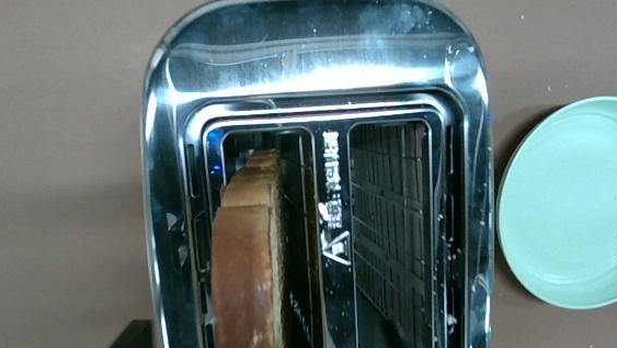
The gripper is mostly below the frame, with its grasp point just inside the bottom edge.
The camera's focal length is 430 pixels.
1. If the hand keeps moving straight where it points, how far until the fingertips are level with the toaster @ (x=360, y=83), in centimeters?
Estimated 1.8 cm.
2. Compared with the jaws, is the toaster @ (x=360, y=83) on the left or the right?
I'd say right.
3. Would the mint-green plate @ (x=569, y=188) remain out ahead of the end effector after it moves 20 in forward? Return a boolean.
False
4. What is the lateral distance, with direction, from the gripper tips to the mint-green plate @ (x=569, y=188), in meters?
Close to 0.277 m to the right.
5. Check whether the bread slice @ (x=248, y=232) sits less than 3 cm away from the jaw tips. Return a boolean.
False
